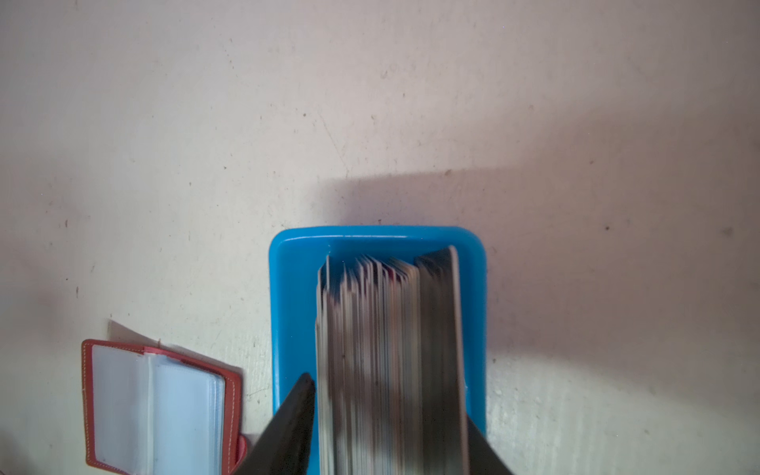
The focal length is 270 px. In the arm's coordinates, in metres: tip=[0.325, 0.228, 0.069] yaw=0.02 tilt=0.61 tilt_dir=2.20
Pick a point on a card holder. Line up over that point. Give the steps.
Card holder: pixel (162, 401)
Spot straight below the gripper: (399, 335)
Error right in the image ≈ -0.188 m
Error up in the image ≈ -0.068 m
Image right, in the arm's axes = (cos(yaw), sin(yaw)) = (cos(0.02), sin(0.02)) = (1.000, 0.020)
Image up, in the arm's axes = (-sin(yaw), cos(yaw)) = (-0.020, 1.000)
Move = error right × image right + error up × image up = -0.188 × (1.000, 0.020) + (-0.068) × (-0.020, 1.000) = (-0.187, -0.072) m
Goal = tip + move = (0.325, 0.228) + (-0.187, -0.072) = (0.138, 0.156) m
Distance to move = √((-0.187)² + (-0.072)²) = 0.200 m
Lined up before the move (within 0.02 m)? 0.200 ≥ 0.02, so no
